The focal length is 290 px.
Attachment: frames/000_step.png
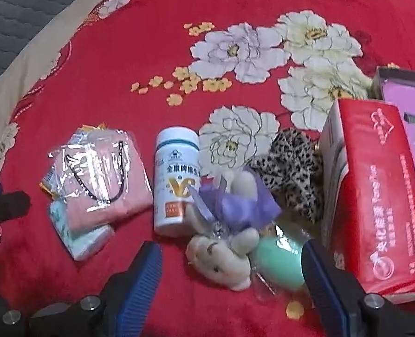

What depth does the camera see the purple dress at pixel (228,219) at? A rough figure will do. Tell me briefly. 21cm from the camera.
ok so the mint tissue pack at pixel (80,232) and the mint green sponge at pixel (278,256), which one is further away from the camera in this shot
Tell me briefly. the mint tissue pack
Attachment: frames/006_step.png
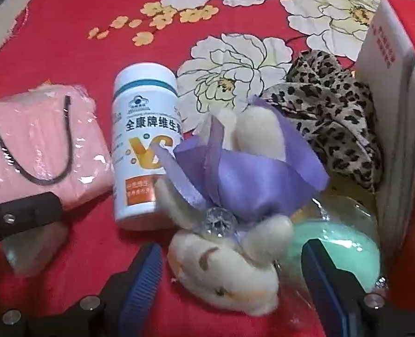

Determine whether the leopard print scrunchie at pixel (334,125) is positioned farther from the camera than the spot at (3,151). no
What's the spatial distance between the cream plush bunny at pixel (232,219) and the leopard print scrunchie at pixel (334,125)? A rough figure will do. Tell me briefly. approx 7cm
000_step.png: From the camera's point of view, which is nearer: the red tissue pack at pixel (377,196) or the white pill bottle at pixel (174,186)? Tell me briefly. The red tissue pack.
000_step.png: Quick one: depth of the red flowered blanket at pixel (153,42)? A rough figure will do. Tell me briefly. Close to 48cm.
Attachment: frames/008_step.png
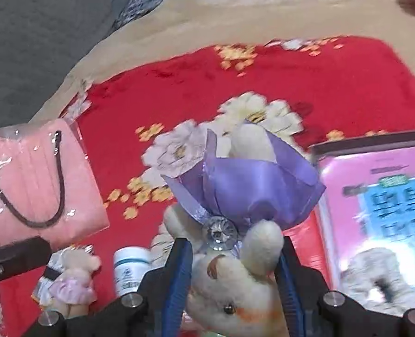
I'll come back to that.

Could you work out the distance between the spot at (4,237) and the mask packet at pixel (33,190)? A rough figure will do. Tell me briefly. Estimated: 4cm.
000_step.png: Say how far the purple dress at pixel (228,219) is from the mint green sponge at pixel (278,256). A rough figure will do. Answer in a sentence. That's roughly 5cm.
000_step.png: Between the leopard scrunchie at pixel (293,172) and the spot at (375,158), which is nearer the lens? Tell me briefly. Going with the spot at (375,158).
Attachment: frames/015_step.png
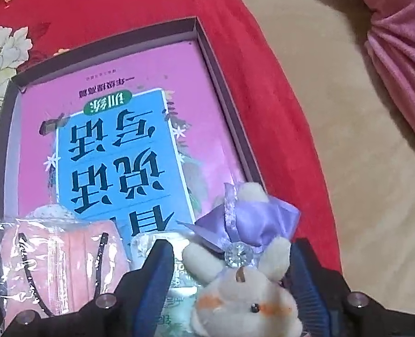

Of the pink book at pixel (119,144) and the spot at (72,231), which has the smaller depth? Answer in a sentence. It looks like the spot at (72,231) is nearer.
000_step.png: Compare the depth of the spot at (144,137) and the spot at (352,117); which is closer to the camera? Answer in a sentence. It's the spot at (352,117).
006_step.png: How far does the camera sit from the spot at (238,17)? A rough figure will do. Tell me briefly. Around 25cm.
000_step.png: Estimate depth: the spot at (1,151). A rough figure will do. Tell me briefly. Somewhere near 39cm.
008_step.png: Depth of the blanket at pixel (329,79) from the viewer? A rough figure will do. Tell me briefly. Roughly 52cm.
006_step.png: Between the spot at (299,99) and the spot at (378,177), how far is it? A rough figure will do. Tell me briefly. About 6cm.
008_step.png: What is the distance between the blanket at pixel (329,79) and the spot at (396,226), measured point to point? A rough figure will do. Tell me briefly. Somewhere around 34cm.
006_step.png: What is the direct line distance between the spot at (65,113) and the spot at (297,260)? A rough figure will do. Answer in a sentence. I'd say 18cm.
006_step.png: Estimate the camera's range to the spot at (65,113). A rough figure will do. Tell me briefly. About 19cm.
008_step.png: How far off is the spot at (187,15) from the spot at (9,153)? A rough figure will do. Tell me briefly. Roughly 108cm.
